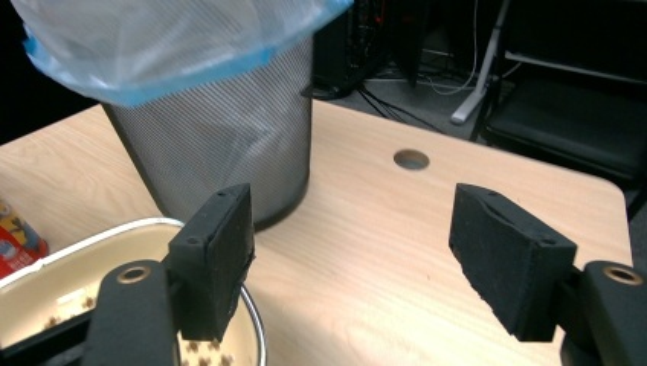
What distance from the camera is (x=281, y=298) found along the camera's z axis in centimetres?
30.4

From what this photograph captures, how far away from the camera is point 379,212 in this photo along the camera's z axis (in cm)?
38.4

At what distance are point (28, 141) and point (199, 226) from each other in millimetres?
623

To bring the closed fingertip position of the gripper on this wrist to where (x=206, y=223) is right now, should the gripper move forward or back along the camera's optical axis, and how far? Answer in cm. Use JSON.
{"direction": "back", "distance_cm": 3.6}

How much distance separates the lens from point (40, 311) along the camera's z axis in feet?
0.641

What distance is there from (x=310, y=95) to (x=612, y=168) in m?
0.828

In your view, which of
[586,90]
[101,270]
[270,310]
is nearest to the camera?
[101,270]

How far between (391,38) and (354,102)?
523 millimetres

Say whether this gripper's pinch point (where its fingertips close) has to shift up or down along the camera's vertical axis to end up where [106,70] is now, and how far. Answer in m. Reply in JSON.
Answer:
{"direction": "up", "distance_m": 0.081}

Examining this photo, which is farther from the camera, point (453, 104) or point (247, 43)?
point (453, 104)

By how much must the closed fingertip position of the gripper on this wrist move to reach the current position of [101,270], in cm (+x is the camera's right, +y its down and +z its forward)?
(-14.5, 4.5, 9.0)

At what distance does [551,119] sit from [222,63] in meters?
0.986

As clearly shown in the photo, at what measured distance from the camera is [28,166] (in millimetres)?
464

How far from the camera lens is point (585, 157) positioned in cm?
80.7

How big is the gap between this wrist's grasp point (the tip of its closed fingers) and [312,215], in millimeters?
271

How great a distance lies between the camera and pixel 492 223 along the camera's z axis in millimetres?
80

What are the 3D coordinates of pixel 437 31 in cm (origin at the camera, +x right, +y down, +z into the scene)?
(73.2, -97.2, 209.3)

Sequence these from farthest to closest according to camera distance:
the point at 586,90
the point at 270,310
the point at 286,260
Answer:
1. the point at 586,90
2. the point at 286,260
3. the point at 270,310

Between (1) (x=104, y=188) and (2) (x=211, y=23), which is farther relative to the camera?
(1) (x=104, y=188)

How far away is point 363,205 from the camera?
15.45 inches

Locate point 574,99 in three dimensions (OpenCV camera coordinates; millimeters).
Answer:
(752, -251, 978)

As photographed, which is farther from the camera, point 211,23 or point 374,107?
point 374,107

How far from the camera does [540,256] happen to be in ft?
0.217

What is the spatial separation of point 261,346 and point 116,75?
0.185 meters

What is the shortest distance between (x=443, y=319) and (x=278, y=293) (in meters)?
0.148

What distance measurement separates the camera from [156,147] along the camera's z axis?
28.7cm

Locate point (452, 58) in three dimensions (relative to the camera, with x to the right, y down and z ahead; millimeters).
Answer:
(829, -797, 2094)
